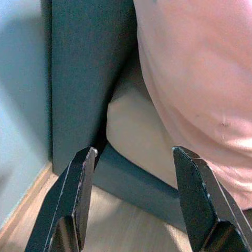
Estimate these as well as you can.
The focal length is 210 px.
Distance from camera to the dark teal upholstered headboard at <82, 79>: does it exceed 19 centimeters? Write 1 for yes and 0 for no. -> 1
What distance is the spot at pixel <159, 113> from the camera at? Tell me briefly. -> Estimated at 30.2 centimeters.
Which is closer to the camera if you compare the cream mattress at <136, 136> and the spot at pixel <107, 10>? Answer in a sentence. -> The spot at pixel <107, 10> sits closer.
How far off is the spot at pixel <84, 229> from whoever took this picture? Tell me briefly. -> 8.2 centimeters from the camera.
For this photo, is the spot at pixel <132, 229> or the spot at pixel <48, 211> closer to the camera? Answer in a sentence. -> Pretty sure it's the spot at pixel <48, 211>.
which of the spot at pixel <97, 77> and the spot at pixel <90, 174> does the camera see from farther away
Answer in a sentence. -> The spot at pixel <97, 77> is more distant.
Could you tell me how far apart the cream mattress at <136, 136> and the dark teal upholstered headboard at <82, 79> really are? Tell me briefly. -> Looks like 13.5 centimeters.
